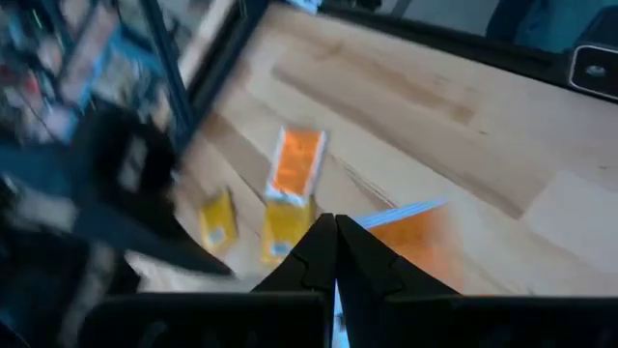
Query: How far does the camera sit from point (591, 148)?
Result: 20.1 centimetres
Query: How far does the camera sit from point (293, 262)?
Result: 7.0 centimetres
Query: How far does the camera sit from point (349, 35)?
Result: 36.3 centimetres
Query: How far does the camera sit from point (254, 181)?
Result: 39.5 centimetres
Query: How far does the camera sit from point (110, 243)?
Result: 15.8 centimetres
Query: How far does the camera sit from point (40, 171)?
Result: 15.8 centimetres
